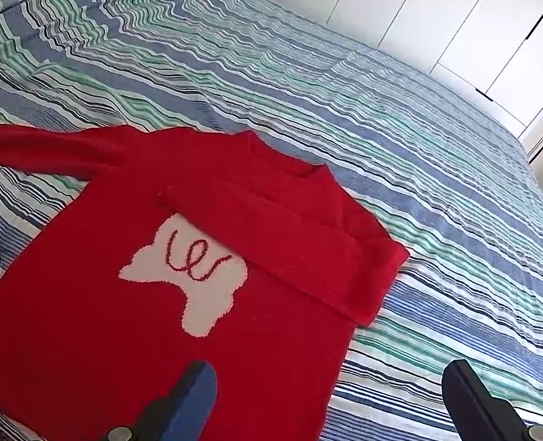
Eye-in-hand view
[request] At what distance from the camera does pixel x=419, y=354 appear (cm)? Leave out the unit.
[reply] 35.3
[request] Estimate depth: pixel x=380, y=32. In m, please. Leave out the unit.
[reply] 2.018
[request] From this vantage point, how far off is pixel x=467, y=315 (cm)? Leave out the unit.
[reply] 42.0
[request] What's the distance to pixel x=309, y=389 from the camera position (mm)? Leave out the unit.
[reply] 286
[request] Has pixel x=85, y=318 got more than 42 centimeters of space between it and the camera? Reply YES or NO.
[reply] NO
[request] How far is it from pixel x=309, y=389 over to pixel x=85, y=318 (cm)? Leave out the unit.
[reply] 22.0
